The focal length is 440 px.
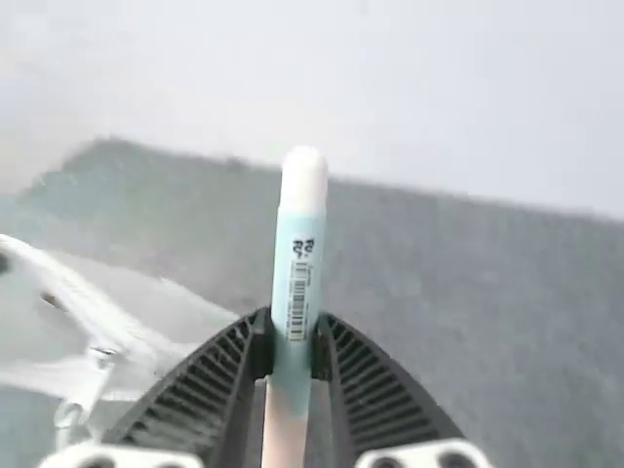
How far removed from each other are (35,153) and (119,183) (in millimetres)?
362

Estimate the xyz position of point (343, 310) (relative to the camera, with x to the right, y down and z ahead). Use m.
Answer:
(0.017, 0.061, 0.352)

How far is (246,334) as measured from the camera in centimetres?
11.6

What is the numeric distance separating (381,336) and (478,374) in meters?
0.07

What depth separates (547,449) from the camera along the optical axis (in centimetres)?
25.1

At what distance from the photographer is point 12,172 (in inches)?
34.24

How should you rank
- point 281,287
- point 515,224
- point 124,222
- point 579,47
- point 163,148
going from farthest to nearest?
point 163,148 → point 124,222 → point 515,224 → point 579,47 → point 281,287

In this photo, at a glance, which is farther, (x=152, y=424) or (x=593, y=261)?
(x=593, y=261)

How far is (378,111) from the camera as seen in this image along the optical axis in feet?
1.41

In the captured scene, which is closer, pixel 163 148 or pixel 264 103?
pixel 264 103

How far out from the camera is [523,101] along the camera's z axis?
0.36 metres

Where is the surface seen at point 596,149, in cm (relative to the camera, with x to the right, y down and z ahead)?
(22.4, -7.0, 36.2)

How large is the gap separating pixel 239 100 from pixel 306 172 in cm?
42.4

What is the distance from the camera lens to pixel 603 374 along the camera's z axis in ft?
0.93

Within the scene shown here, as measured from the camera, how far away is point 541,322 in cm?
32.0

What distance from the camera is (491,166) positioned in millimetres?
412

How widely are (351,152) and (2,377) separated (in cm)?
37.1

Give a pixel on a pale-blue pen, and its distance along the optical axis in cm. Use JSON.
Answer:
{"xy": [299, 239], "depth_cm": 11.4}
